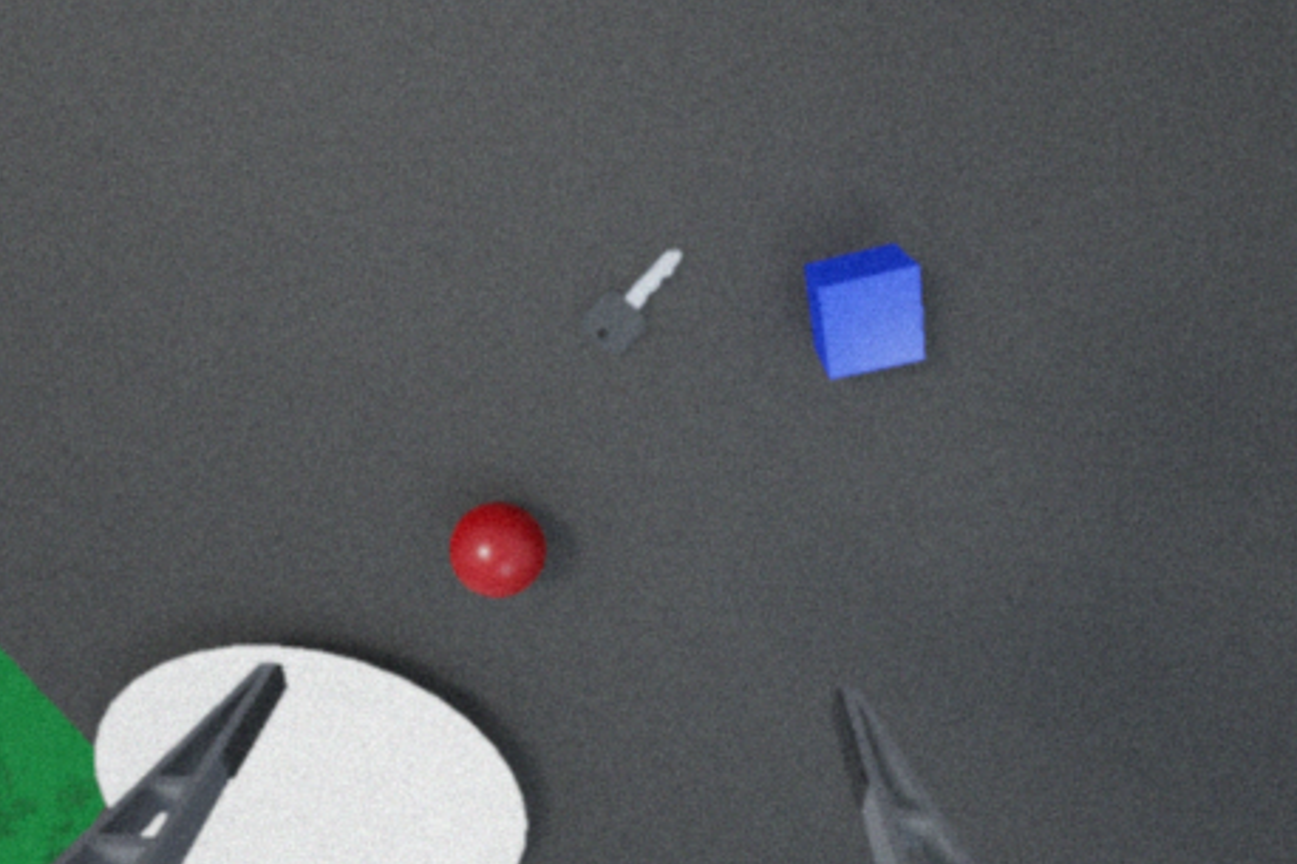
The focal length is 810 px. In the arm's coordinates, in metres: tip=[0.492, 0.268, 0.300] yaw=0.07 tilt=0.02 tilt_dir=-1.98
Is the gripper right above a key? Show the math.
Key: pixel (624, 307)
Where the gripper would land: (619, 305)
Error right in the picture ~ 0.002 m
Error up in the picture ~ 0.000 m
Picture right, in the arm's axes = (cos(yaw), sin(yaw)) = (cos(0.07), sin(0.07)) = (0.998, 0.070)
Picture up, in the arm's axes = (-sin(yaw), cos(yaw)) = (-0.070, 0.998)
Move = error right * picture right + error up * picture up = 0.002 * (0.998, 0.070) + 0.000 * (-0.070, 0.998) = (0.002, 0.000) m
Goal = tip + move = (0.492, 0.268) + (0.002, 0.000) = (0.494, 0.268) m
Distance to move = sqrt(0.002**2 + 0.000**2) = 0.002 m
Lined up (within 0.02 m)? 0.002 < 0.02, so yes
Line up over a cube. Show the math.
Cube: pixel (865, 310)
Where the gripper would land: (619, 305)
Error right in the picture ~ 0.083 m
Error up in the picture ~ 0.010 m
Picture right, in the arm's axes = (cos(yaw), sin(yaw)) = (cos(0.07), sin(0.07)) = (0.998, 0.070)
Picture up, in the arm's axes = (-sin(yaw), cos(yaw)) = (-0.070, 0.998)
Move = error right * picture right + error up * picture up = 0.083 * (0.998, 0.070) + 0.010 * (-0.070, 0.998) = (0.082, 0.016) m
Goal = tip + move = (0.492, 0.268) + (0.082, 0.016) = (0.574, 0.284) m
Distance to move = sqrt(0.082**2 + 0.016**2) = 0.084 m
Lined up before moving (within 0.02 m)? 0.084 >= 0.02, so no
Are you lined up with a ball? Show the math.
Ball: pixel (496, 550)
Where the gripper would land: (619, 305)
Error right in the picture ~ -0.044 m
Error up in the picture ~ -0.089 m
Picture right, in the arm's axes = (cos(yaw), sin(yaw)) = (cos(0.07), sin(0.07)) = (0.998, 0.070)
Picture up, in the arm's axes = (-sin(yaw), cos(yaw)) = (-0.070, 0.998)
Move = error right * picture right + error up * picture up = -0.044 * (0.998, 0.070) + (-0.089) * (-0.070, 0.998) = (-0.038, -0.092) m
Goal = tip + move = (0.492, 0.268) + (-0.038, -0.092) = (0.454, 0.176) m
Distance to move = sqrt((-0.038)**2 + (-0.092)**2) = 0.100 m
Lined up (within 0.02 m)? 0.100 >= 0.02, so no
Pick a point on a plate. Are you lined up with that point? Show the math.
Plate: pixel (329, 794)
Where the gripper would land: (619, 305)
Error right in the picture ~ -0.152 m
Error up in the picture ~ -0.276 m
Picture right, in the arm's axes = (cos(yaw), sin(yaw)) = (cos(0.07), sin(0.07)) = (0.998, 0.070)
Picture up, in the arm's axes = (-sin(yaw), cos(yaw)) = (-0.070, 0.998)
Move = error right * picture right + error up * picture up = -0.152 * (0.998, 0.070) + (-0.276) * (-0.070, 0.998) = (-0.132, -0.286) m
Goal = tip + move = (0.492, 0.268) + (-0.132, -0.286) = (0.360, -0.018) m
Distance to move = sqrt((-0.132)**2 + (-0.286)**2) = 0.315 m
Lined up (within 0.02 m)? 0.315 >= 0.02, so no
